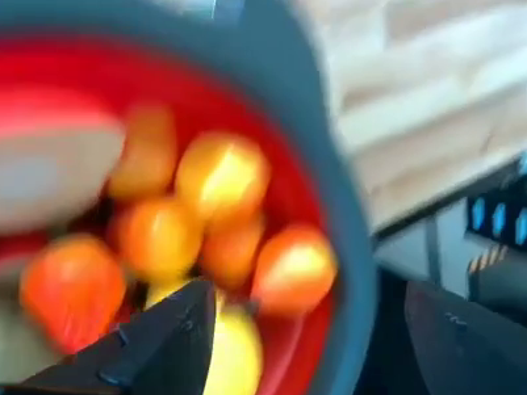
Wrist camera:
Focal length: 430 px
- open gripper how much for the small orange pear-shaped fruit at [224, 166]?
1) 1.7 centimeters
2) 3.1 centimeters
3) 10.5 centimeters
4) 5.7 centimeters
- 2) 3.1 centimeters
